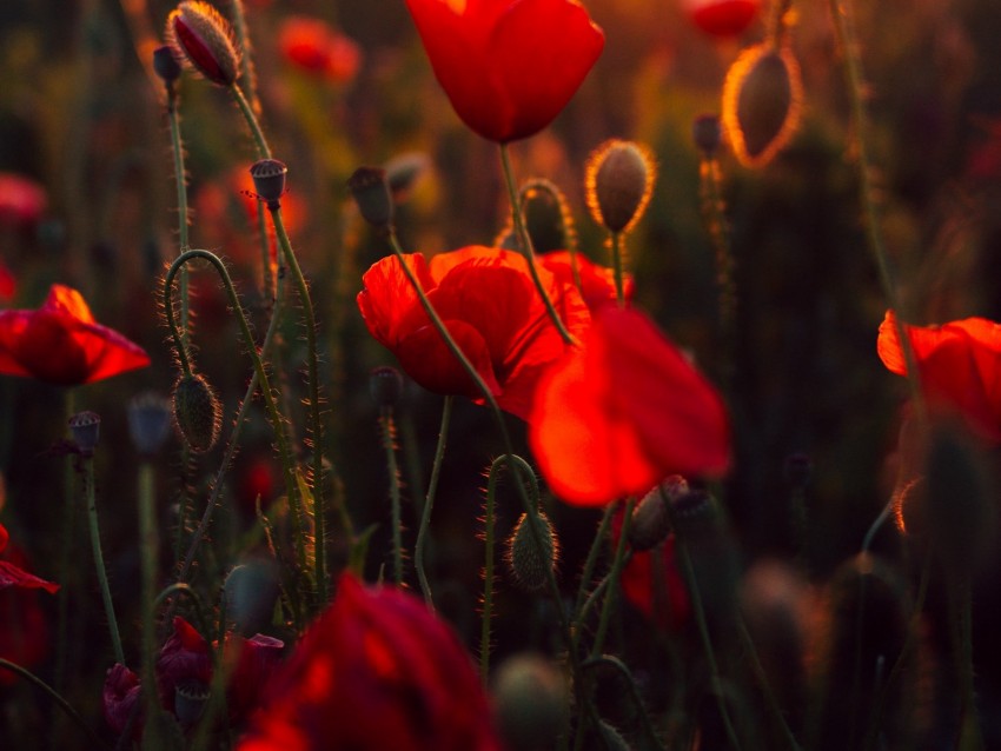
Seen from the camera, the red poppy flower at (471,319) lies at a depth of twenty inches.
